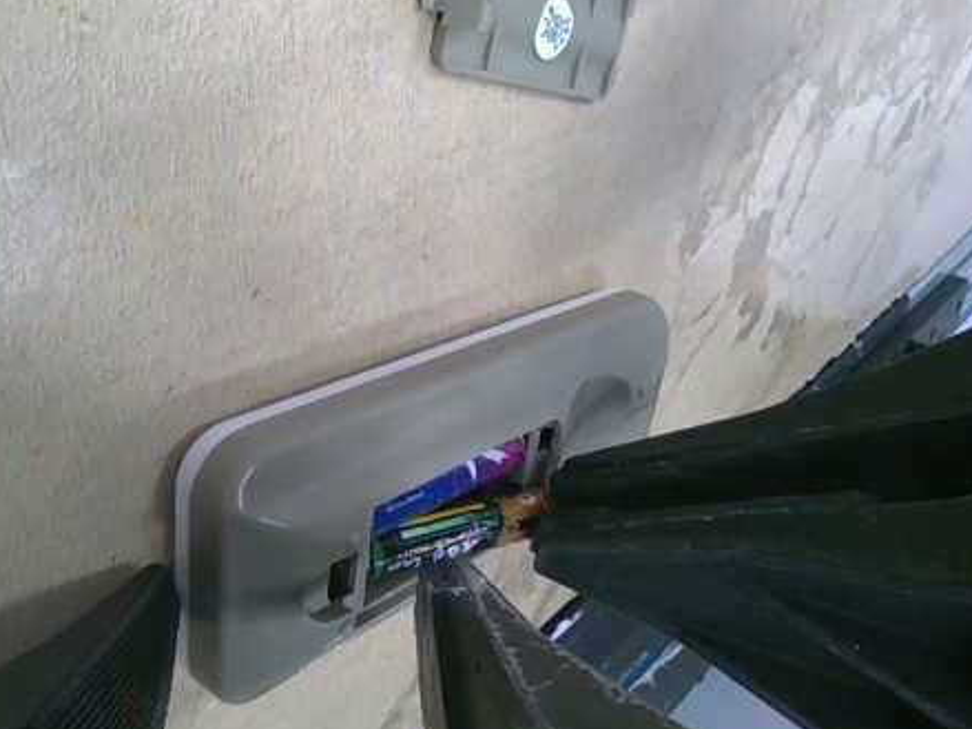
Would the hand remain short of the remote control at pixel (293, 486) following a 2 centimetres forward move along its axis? no
